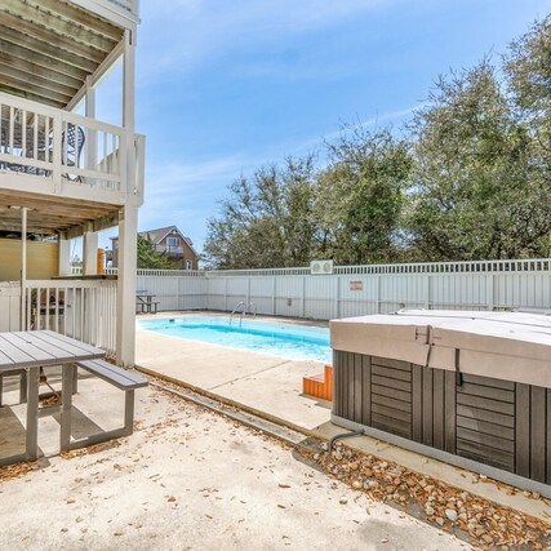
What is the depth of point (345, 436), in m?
2.927
